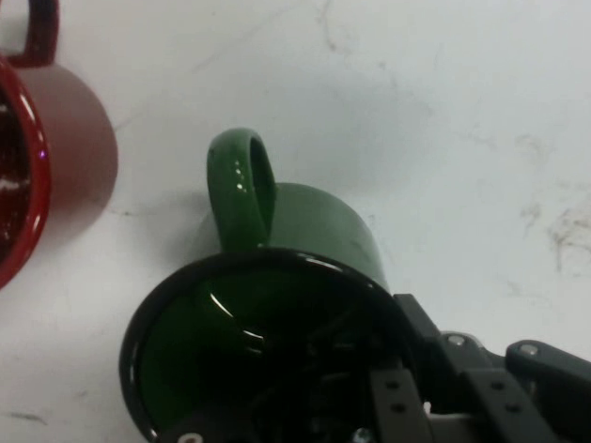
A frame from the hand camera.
Is the red mug at (52,157) more distant from the camera than 0.3m? Answer yes or no.
No

What depth does the camera see the spot at pixel (26,268) at? Roughly is fine.
Approximately 0.28m

how far away is the spot at pixel (544,289) from the camera in this shot
Roughly is fine.
Approximately 0.27m

Does the spot at pixel (133,169) fall at a range of less than 0.1m from the camera? Answer yes or no.
No

